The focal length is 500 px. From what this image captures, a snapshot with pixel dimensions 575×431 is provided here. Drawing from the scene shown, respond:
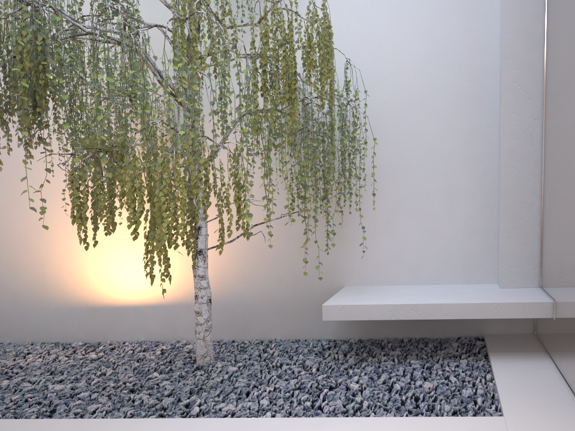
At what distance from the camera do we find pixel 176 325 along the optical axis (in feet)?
14.1

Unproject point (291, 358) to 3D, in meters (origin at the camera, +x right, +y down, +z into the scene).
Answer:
(0.03, 0.99, 3.56)

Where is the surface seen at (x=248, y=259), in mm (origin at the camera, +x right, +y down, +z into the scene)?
(-281, 340, 4085)

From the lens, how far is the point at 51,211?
4.55 meters

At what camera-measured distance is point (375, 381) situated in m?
2.90

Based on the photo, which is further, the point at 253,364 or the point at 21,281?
the point at 21,281

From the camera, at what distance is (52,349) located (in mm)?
4421

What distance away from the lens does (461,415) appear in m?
2.28

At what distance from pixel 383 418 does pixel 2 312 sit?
11.7ft

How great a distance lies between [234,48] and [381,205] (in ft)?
4.92

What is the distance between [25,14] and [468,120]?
8.32ft

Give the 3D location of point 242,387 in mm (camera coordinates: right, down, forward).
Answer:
(-240, 995, 3046)

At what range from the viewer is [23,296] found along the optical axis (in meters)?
4.66

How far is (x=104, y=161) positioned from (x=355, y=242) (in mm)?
1768

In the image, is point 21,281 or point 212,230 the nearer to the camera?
point 212,230

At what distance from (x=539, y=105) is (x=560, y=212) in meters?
0.94

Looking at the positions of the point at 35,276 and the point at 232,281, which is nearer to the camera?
the point at 232,281

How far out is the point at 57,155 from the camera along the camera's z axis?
14.8 feet

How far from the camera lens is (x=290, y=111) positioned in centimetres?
281

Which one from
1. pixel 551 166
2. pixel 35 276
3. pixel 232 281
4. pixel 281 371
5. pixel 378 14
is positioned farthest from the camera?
pixel 35 276

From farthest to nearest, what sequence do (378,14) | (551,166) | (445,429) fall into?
(378,14), (551,166), (445,429)

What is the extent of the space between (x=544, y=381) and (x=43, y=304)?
387 centimetres

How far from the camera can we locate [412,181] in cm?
368
